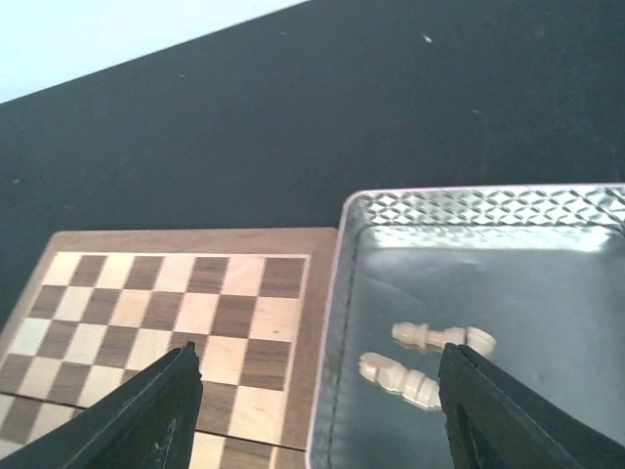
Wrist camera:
> remaining end effector advance to the board seen at (104, 312)? Tell me briefly.
I'd say 17 cm.
> If the end effector travels 6.6 cm straight along where it's pointed, does it stop short of the metal tin seen at (520, 263)? Reply YES or NO.
YES
> right shift needed to reach the board seen at (104, 312)? Reply YES or NO.
NO
> How far sideways must you move the gripper to be aligned with the metal tin seen at (520, 263)? Tell me briefly.
Maybe 13 cm right.
